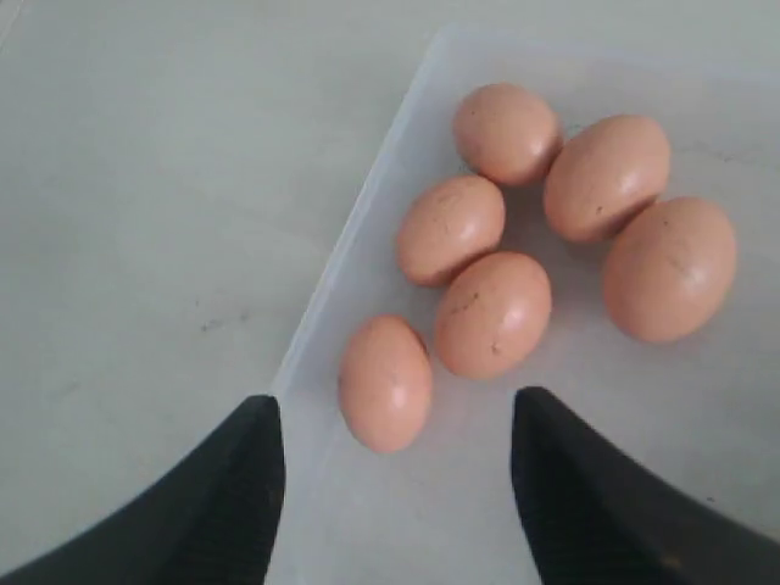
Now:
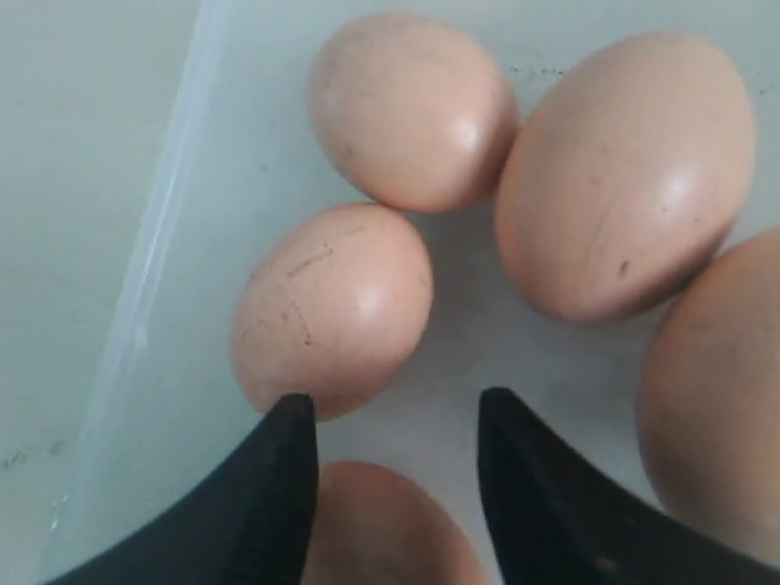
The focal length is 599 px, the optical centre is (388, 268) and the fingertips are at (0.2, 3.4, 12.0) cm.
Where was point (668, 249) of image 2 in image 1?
[621, 203]
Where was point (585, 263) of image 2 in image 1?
[581, 207]
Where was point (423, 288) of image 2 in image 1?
[501, 218]
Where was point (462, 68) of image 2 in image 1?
[540, 115]
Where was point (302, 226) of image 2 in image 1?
[444, 181]
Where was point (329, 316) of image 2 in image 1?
[456, 222]
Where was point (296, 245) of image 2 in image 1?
[443, 188]
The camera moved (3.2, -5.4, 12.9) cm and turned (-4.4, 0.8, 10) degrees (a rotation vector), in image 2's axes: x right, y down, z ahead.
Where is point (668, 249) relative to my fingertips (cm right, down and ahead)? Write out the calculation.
In image 1: (621, 203)
Lens distortion: small
Corrected for the turn = (621, 203) rotated by (4.4, -0.8, -10) degrees = (596, 117)
Disparity in y = 117 - 249 = -132 px
Pixels from centre = 117 - 268 = -151 px
Depth = (focal length · move down - pixels from centre · move ahead) / disparity = (599 · (-5.4) - (-151) · 12.9) / (-132) = (-3234.6 - (-1947.9)) / (-132) = -1286.7 / (-132) = 9.7 cm
Right of the camera = (x - centre x) · depth / focal length = (668 - 388) · 9.7 / 599 = 4.5 cm
Down from the camera = (y - centre y) · depth / focal length = (249 - 268) · 9.7 / 599 = -0.3 cm
Offset = (right, down, depth) - fingertips = (4.5, -0.3, 9.7) - (0.2, 3.4, 12.0) = (4.3, -3.7, -2.3) cm
If I closed now, would that point be between the fingertips? no
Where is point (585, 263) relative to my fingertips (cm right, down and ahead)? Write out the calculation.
In image 1: (581, 207)
Lens distortion: small
Corrected for the turn = (581, 207) rotated by (4.4, -0.8, -10) degrees = (557, 128)
Disparity in y = 128 - 263 = -135 px
Pixels from centre = 128 - 268 = -140 px
Depth = (focal length · move down - pixels from centre · move ahead) / disparity = (599 · (-5.4) - (-140) · 12.9) / (-135) = (-3234.6 - (-1806)) / (-135) = -1428.6 / (-135) = 10.6 cm
Right of the camera = (x - centre x) · depth / focal length = (585 - 388) · 10.6 / 599 = 3.5 cm
Down from the camera = (y - centre y) · depth / focal length = (263 - 268) · 10.6 / 599 = -0.1 cm
Offset = (right, down, depth) - fingertips = (3.5, -0.1, 10.6) - (0.2, 3.4, 12.0) = (3.3, -3.5, -1.4) cm
If I closed now, would that point be between the fingertips? no
